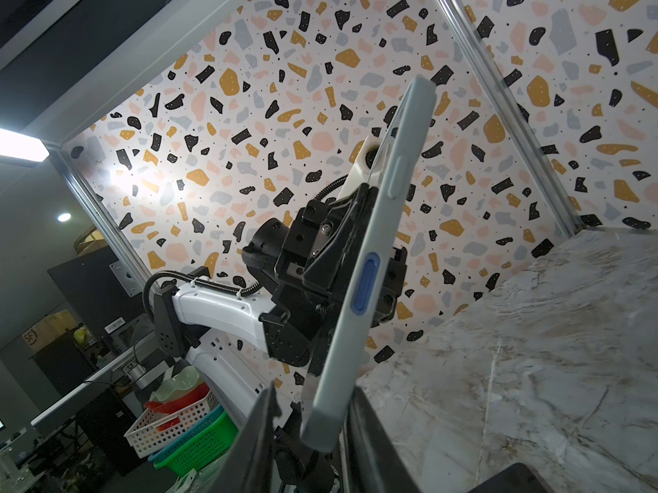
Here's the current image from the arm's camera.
[request] Distance of the spot at <464, 222> from the lens? Use a full sentence.
[reply] The distance between the camera and the spot at <464, 222> comes out to 773mm.
[request] Checking: how far is the spot at <262, 91> from my camera right now? Use a full sentence.
[reply] The spot at <262, 91> is at a depth of 741mm.
[request] Range to the spot at <605, 66>? Use a full sentence.
[reply] The estimated depth of the spot at <605, 66> from the camera is 515mm.
[request] How much distance separates the camera from the spot at <427, 212>? Use a full sentence.
[reply] From the lens, the spot at <427, 212> is about 771mm away.
[request] I want to know how far the spot at <102, 218> is from the camera. Use a full sentence.
[reply] In this image, the depth of the spot at <102, 218> is roughly 707mm.
[request] What is the depth value of the spot at <300, 382>? Use a full sentence.
[reply] The distance between the lens and the spot at <300, 382> is 796mm.
